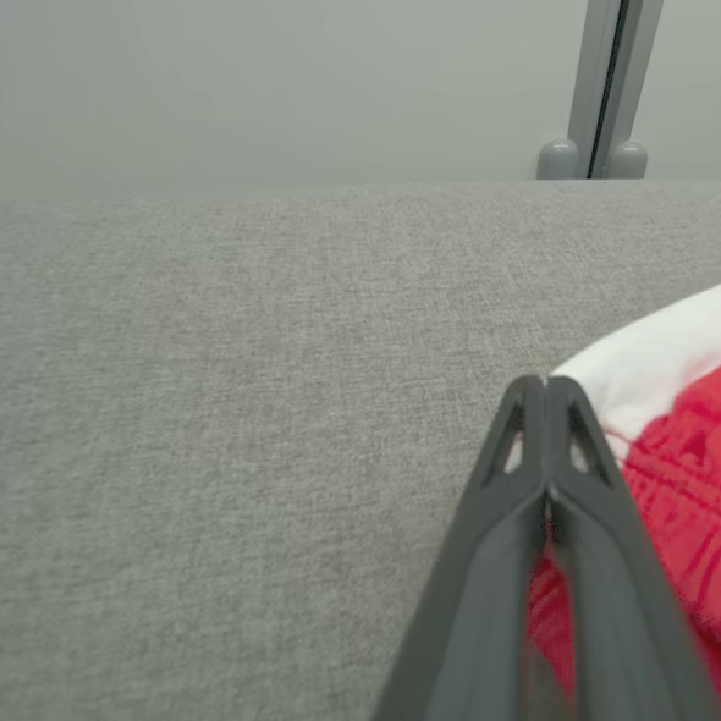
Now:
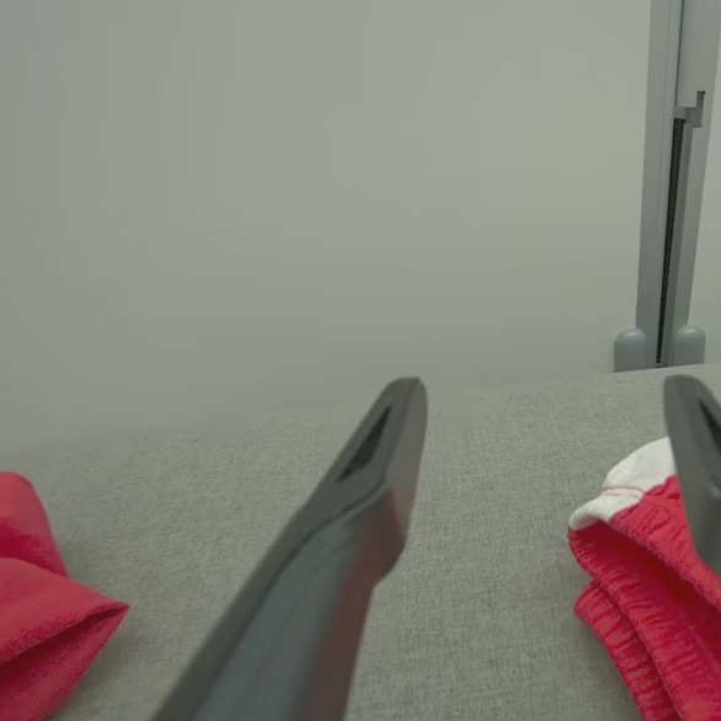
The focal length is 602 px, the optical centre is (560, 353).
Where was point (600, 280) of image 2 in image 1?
[528, 68]
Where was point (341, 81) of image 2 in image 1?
out of view
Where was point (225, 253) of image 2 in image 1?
out of view
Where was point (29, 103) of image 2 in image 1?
out of view
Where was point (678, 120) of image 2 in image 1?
out of view
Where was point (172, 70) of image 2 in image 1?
out of view
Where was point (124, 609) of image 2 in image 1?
out of view
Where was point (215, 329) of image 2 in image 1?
out of view
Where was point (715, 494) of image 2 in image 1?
on the gripper
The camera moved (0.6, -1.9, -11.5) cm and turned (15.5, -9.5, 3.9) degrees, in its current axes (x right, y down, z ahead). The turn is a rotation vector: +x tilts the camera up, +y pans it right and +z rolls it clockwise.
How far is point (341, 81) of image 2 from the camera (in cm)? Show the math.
Match in image 1: out of view, so can't triangulate
Estimated depth ≈ 55.0 cm
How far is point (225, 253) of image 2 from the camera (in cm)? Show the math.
Match in image 1: out of view, so can't triangulate
Estimated depth ≈ 60.4 cm
